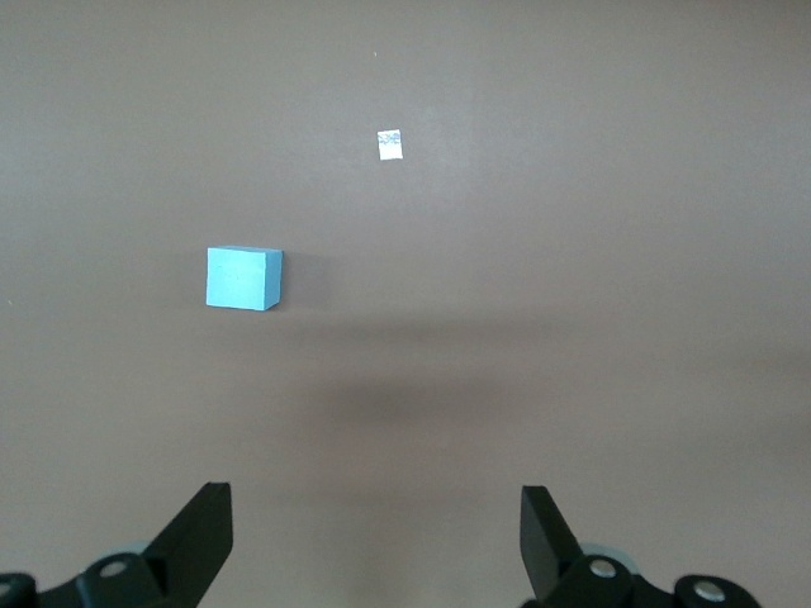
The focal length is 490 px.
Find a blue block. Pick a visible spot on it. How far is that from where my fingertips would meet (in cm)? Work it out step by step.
Where the fingertips would meet: at (378, 495), depth ≈ 16.4 cm
Blue block: at (243, 272), depth ≈ 50.0 cm
Ahead = object depth - fingertip depth = 50.0 - 16.4 = 33.6 cm
Right of the fingertips ≈ -15.8 cm
Down from the fingertips ≈ -9.9 cm
Distance = sqrt(ahead^2 + right^2 + down^2) = sqrt(33.6^2 + (-15.8)^2 + (-9.9)^2) = 38.4 cm
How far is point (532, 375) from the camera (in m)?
0.57
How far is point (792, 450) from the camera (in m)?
0.57
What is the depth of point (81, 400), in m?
0.59
